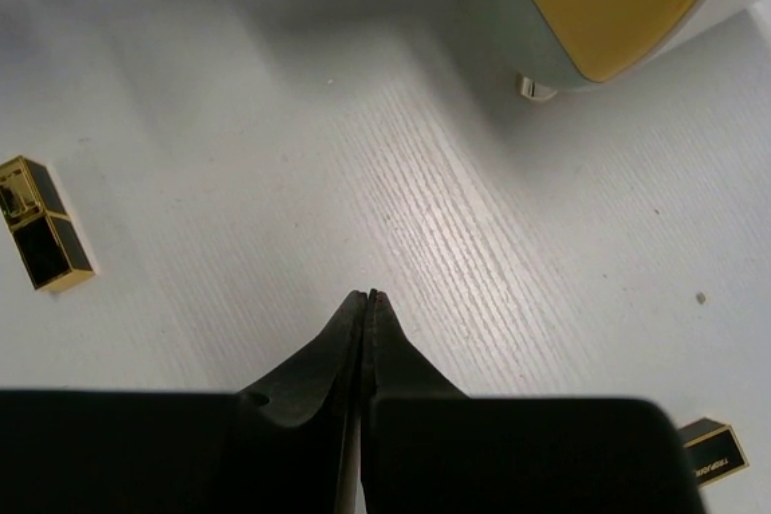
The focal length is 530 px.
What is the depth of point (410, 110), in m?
0.315
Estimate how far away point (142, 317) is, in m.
0.300
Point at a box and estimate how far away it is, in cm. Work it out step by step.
Position in the image: (36, 218)
Edges: (11, 161), (67, 287)
Size in pixels = sqrt((67 - 11)^2 + (287 - 161)^2) = 138 px
True size: about 7.8 cm
Depth = focal length * true size / size in pixels = 530 * 7.8 / 138 = 30.0 cm
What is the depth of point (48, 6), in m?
0.324
